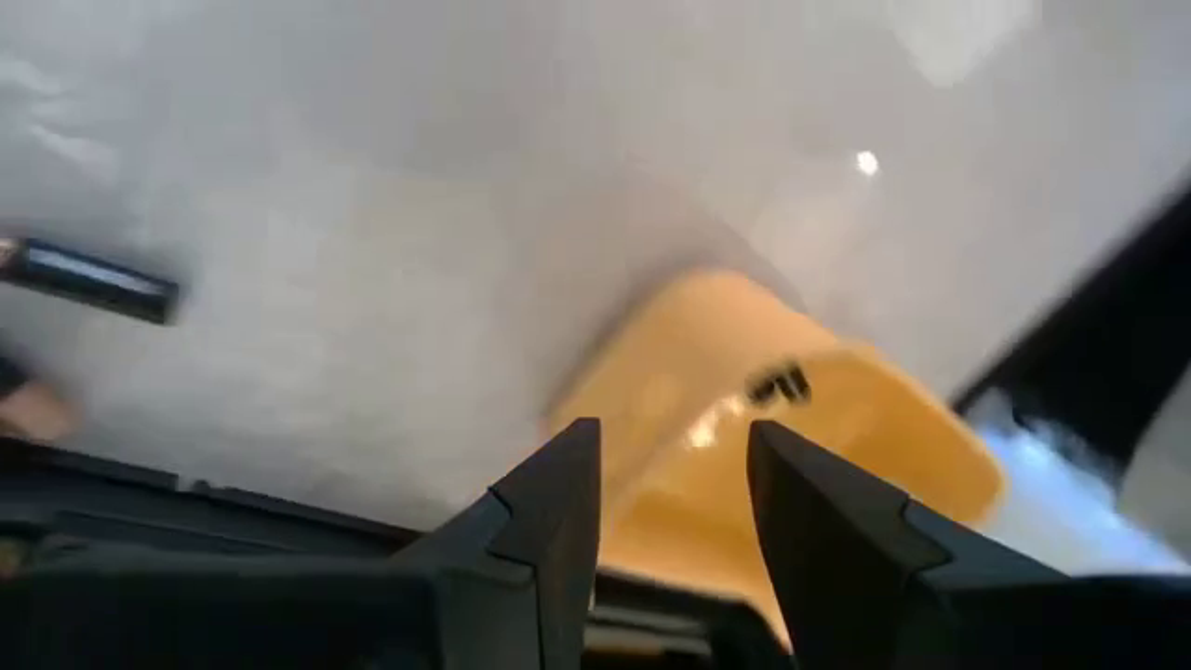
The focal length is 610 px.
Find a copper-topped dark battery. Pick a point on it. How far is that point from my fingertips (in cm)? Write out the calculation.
Where the fingertips would meet: pixel (656, 448), depth ≈ 11.0 cm
Copper-topped dark battery: pixel (47, 268), depth ≈ 12.9 cm
Ahead = object depth - fingertip depth = 12.9 - 11.0 = 1.9 cm
Right of the fingertips ≈ -12.9 cm
Down from the fingertips ≈ -3.5 cm
Total distance = √(ahead² + right² + down²) = √(1.9² + (-12.9)² + (-3.5)²) = 13.5 cm
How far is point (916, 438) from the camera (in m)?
0.229
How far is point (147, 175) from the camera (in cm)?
13.2
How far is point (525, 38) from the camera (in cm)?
14.2
